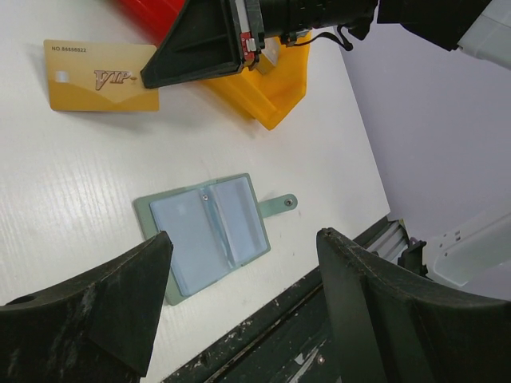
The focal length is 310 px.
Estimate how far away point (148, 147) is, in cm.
30.9
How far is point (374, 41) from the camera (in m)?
0.749
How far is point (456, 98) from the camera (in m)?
0.669
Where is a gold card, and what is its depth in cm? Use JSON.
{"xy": [93, 76], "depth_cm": 25.3}
